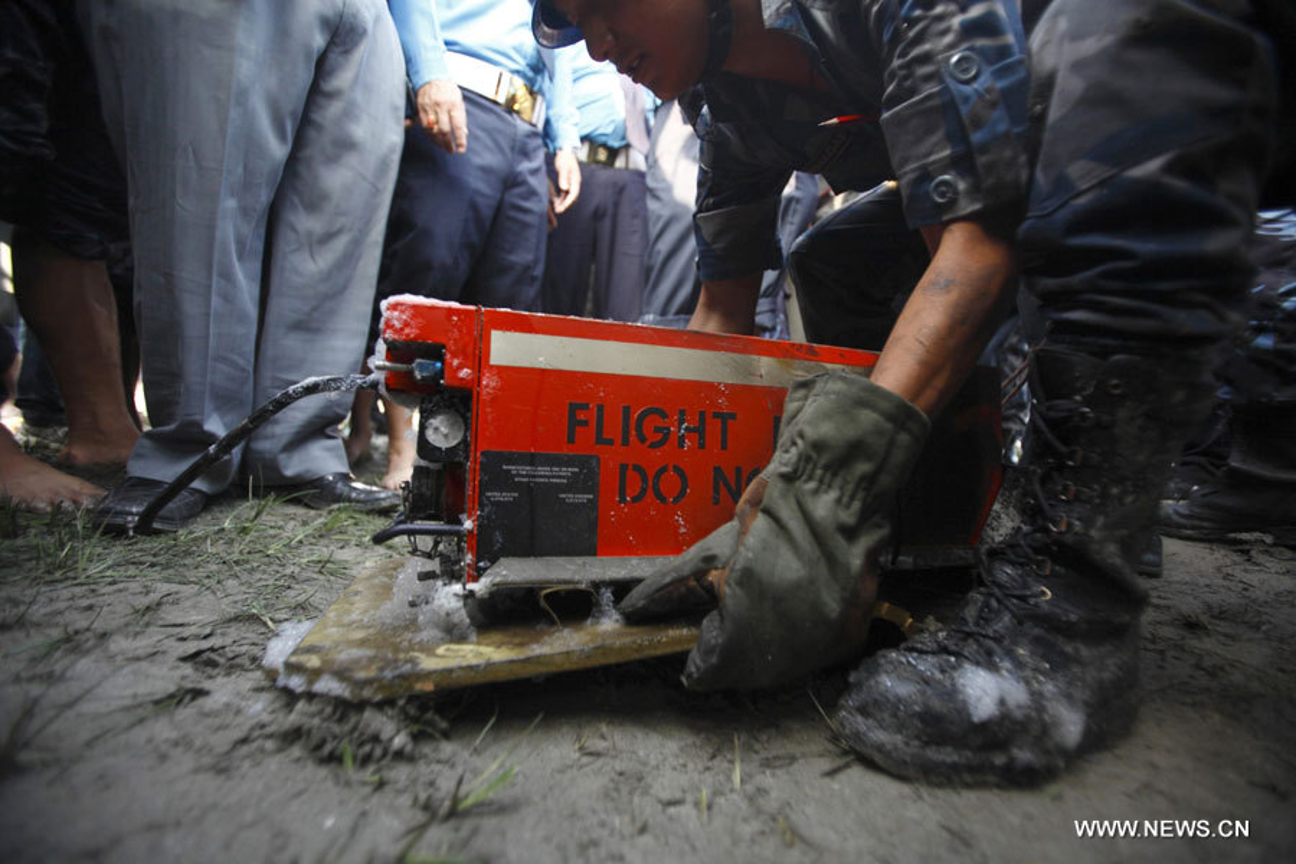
the muddy black boot located at <1041, 595> width estimate = 4.1 in
depth at the black hose located at <246, 429> = 20.4 in
